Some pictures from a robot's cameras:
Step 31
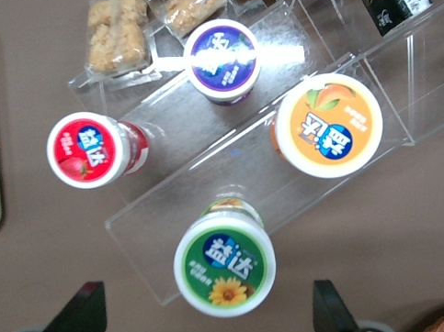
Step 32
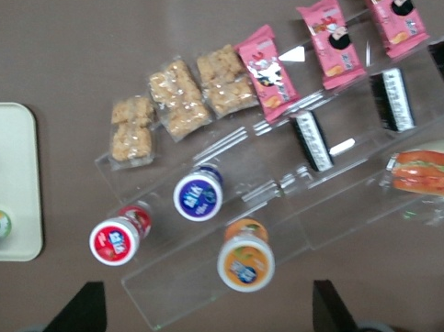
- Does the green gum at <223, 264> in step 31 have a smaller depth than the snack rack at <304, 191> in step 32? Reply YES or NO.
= YES.
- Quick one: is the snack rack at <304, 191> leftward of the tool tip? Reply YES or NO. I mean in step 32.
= NO.
